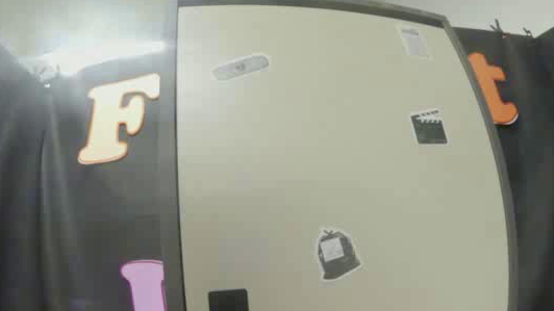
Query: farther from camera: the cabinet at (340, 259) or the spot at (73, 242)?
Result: Looks like the spot at (73, 242).
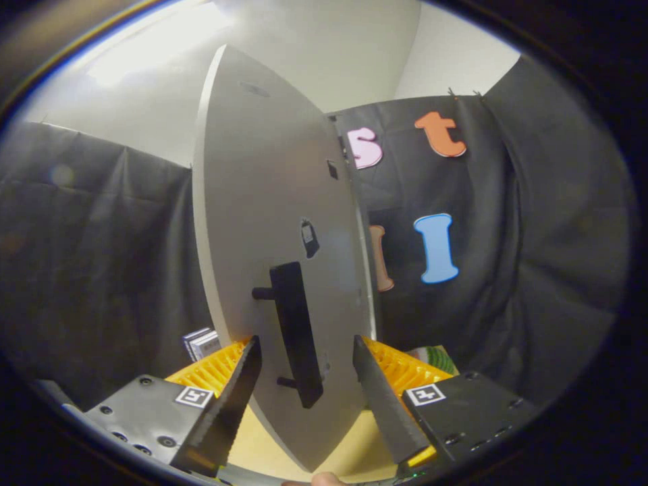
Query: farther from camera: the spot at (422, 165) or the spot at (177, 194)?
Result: Looks like the spot at (177, 194).
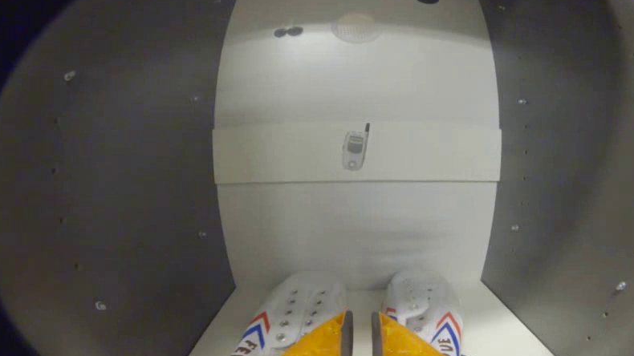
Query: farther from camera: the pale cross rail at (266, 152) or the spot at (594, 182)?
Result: Looks like the pale cross rail at (266, 152).
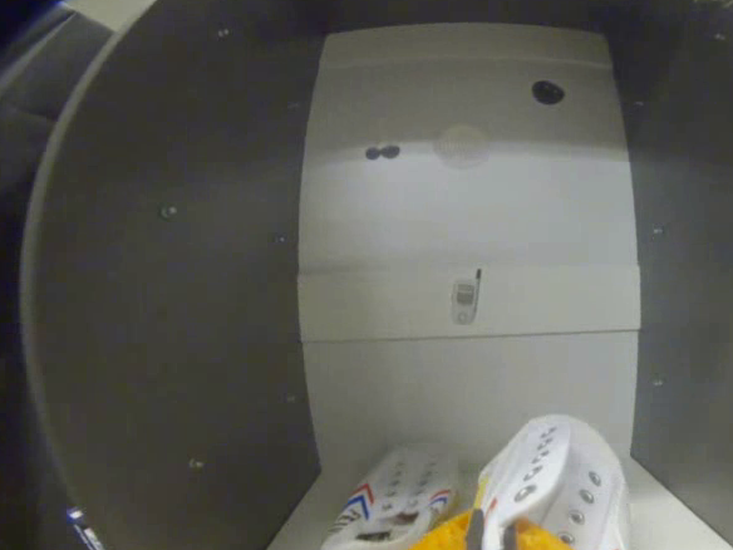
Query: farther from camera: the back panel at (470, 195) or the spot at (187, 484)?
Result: Looks like the back panel at (470, 195).
